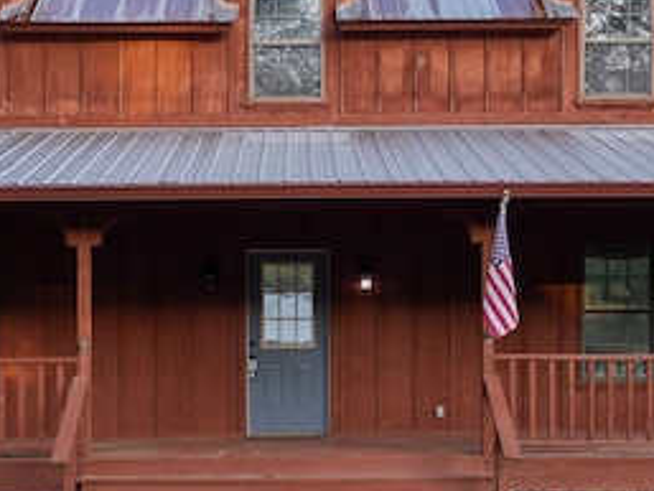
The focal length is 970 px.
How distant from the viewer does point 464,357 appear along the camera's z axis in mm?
10737

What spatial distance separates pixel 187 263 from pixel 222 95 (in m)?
1.93

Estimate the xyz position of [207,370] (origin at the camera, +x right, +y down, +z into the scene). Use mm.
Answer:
(-1317, 1373, 10514)

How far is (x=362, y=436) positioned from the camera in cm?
1038

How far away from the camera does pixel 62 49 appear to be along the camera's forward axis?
1084cm

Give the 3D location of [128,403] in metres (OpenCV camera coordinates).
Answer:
(-2.18, 1.73, 10.42)

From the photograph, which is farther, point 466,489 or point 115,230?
point 115,230

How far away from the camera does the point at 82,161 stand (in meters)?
9.18

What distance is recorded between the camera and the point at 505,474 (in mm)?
8380

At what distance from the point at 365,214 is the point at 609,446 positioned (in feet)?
11.4

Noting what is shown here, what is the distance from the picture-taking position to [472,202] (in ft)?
28.5

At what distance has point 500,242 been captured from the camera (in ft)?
27.0

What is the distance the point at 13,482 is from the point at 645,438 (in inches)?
229

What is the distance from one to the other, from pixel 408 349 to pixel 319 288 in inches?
47.0

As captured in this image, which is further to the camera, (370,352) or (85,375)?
(370,352)

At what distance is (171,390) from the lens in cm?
1047

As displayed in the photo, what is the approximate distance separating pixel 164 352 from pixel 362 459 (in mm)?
2803

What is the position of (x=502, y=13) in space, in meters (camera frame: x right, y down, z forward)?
(1.95, -2.57, 11.03)

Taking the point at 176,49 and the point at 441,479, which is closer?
the point at 441,479

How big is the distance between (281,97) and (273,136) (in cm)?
76

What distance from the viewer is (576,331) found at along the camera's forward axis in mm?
10693
